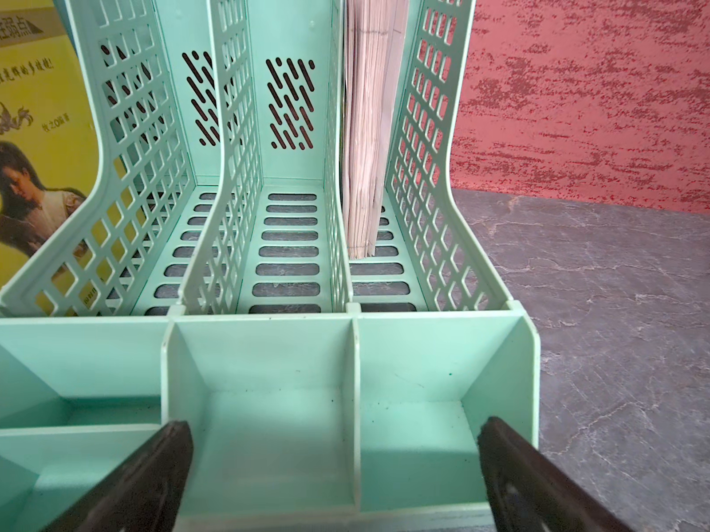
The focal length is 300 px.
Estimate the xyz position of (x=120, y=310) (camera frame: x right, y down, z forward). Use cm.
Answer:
(-17.2, 3.1, 20.7)

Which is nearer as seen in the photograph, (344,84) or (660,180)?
(344,84)

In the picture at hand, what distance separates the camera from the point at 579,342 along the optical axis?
0.842ft

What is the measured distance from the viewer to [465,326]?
0.149 m

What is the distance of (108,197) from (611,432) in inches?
14.51

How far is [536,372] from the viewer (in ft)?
0.469

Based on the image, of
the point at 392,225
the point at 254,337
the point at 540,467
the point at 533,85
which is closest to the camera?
the point at 540,467

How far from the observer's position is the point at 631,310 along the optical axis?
0.946 feet

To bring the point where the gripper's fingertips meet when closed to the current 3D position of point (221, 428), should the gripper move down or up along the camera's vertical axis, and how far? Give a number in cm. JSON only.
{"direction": "down", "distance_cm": 3.2}

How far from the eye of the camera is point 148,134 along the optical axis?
243 millimetres

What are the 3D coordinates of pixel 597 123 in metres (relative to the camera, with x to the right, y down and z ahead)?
(0.297, -0.165, 0.390)

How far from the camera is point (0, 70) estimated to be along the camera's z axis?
146mm

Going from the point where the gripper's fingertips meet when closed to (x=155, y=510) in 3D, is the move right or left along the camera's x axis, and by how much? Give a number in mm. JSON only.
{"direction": "left", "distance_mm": 47}

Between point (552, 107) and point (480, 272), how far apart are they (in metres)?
0.319

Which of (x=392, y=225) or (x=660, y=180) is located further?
(x=660, y=180)

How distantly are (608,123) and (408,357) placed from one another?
41.9cm

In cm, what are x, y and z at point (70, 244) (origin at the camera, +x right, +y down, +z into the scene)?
(-16.7, -1.2, 16.3)

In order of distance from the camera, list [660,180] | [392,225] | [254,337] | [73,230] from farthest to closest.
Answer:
[660,180] > [392,225] > [73,230] > [254,337]

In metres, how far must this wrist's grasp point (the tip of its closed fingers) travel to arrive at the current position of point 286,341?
0.055

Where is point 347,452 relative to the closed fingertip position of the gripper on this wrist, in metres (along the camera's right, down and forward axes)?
(0.003, 0.035, 0.049)

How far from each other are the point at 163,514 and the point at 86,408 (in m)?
0.134

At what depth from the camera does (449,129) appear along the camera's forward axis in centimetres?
21.5

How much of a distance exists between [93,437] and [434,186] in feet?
0.814

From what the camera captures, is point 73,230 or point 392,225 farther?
point 392,225

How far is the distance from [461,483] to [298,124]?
1.075ft

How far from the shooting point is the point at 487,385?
0.575 feet

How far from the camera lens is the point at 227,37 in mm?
206
